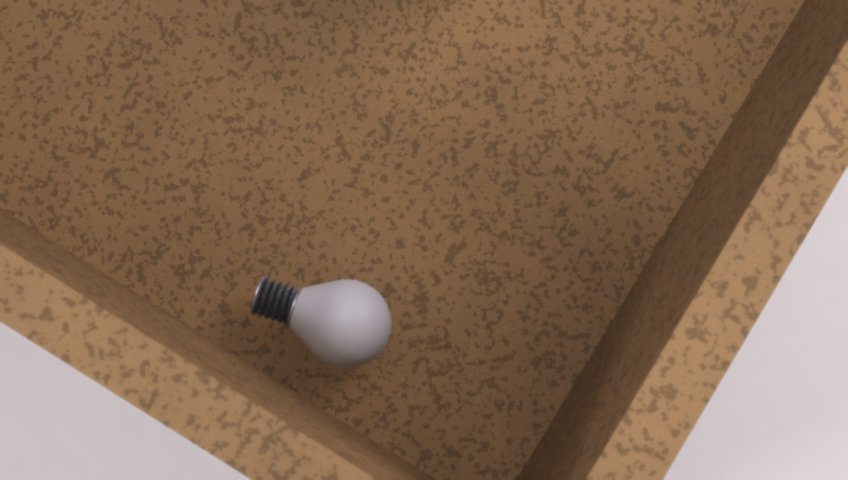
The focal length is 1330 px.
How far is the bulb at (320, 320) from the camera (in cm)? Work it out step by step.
True size ≈ 2.1 cm
Edges: (319, 359), (322, 284)
Size in the image = √((322 - 319)² + (359 - 284)²) = 75 px
Depth = focal length × true size / size in the image = 1330 × 2.1 / 75 = 37.2 cm
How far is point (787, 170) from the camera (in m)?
0.280
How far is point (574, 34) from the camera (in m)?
0.402
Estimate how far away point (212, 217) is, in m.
0.395
